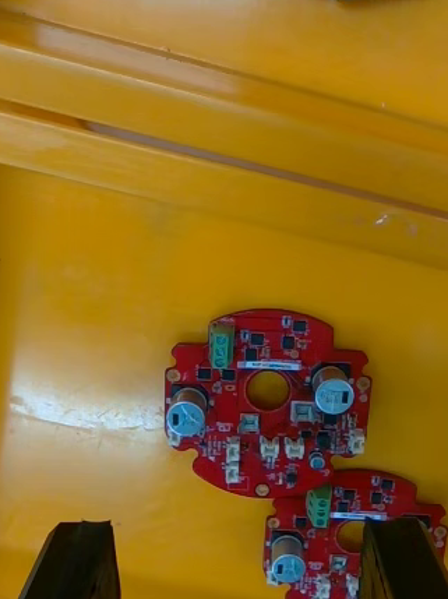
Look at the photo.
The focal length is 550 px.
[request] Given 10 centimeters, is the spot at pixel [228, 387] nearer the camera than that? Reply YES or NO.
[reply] NO
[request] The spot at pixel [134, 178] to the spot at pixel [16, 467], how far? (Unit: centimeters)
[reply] About 19.2 centimeters apart.
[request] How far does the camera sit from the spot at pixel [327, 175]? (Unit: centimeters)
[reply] Around 15.1 centimeters.
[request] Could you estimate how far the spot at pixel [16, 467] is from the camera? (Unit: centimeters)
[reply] Around 28.2 centimeters.
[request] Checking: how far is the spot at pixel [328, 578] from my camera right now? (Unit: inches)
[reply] Looks like 11.1 inches.
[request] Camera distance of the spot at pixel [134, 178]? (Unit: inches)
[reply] The spot at pixel [134, 178] sits about 6.0 inches away.
